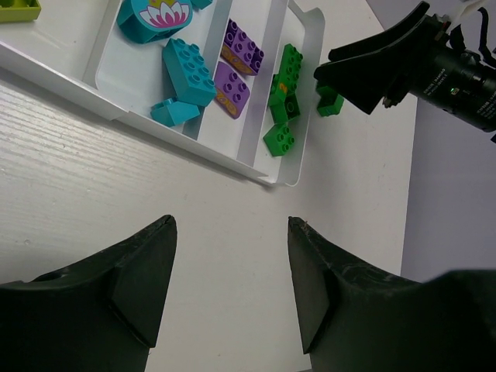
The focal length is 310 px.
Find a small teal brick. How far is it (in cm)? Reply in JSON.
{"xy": [194, 84], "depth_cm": 26.8}
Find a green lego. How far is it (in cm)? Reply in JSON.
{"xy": [280, 139], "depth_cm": 38.8}
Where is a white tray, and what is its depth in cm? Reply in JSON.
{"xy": [73, 52], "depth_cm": 24.6}
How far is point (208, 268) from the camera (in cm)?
34.3
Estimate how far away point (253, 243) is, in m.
0.393
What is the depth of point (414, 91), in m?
0.335
